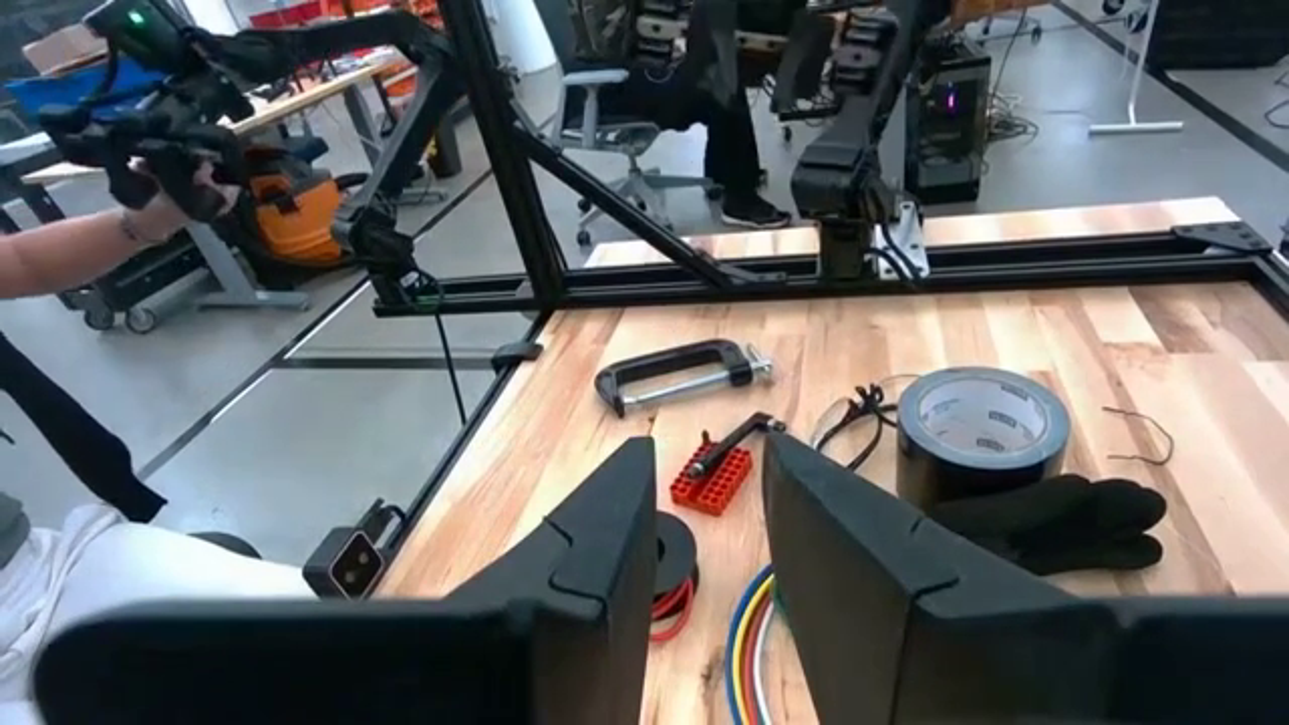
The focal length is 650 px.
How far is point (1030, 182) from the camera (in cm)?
256.2
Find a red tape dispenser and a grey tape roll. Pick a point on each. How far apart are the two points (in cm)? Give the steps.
Red tape dispenser: pixel (705, 486), depth ~ 52.7 cm
Grey tape roll: pixel (981, 419), depth ~ 48.8 cm
Gap across the image ~ 21.2 cm
Depth gap = 52.7 - 48.8 = 3.9 cm
Straight-line distance = sqrt(gap across the image**2 + depth gap**2) = sqrt(21.2**2 + 3.9**2) = 21.6 cm
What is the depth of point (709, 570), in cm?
47.1
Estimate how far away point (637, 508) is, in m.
0.077
